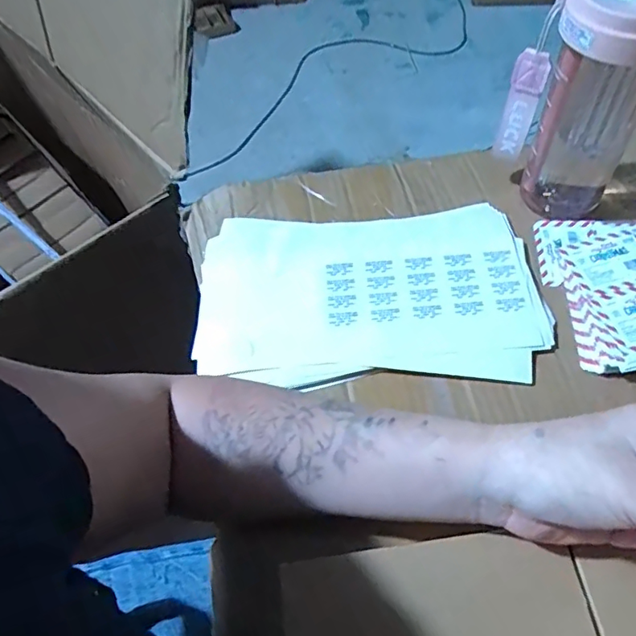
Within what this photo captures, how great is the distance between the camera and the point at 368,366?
0.384 metres

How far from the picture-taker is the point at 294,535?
1.051 feet

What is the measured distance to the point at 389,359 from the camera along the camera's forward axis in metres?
0.386

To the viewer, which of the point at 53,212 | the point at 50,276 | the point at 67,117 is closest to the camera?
the point at 50,276

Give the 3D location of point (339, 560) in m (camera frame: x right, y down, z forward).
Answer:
(0.013, 0.135, 0.283)

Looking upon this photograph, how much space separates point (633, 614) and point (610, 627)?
0.64 inches

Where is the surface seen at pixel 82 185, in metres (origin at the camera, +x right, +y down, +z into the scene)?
(-0.510, -0.288, 1.173)

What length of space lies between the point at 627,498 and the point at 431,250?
26.1 centimetres

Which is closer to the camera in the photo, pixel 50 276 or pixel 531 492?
pixel 531 492

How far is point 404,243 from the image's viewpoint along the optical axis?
438 millimetres

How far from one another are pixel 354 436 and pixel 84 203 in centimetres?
105.2

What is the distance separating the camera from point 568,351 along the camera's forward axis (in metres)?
0.382

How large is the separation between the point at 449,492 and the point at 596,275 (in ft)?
0.760

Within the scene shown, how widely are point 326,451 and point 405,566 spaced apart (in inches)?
3.03

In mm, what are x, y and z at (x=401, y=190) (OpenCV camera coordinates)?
(81, -120, 488)

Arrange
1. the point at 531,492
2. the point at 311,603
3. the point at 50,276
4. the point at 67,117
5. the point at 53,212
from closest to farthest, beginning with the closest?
the point at 531,492
the point at 311,603
the point at 50,276
the point at 67,117
the point at 53,212

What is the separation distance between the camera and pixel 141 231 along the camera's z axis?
0.578 meters

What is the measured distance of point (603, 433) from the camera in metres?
0.236

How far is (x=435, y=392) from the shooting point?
0.384 meters

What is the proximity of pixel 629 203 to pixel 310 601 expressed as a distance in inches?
16.77

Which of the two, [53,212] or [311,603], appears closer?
[311,603]

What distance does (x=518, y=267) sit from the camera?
41.6 cm

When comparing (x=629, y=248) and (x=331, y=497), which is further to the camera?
(x=629, y=248)
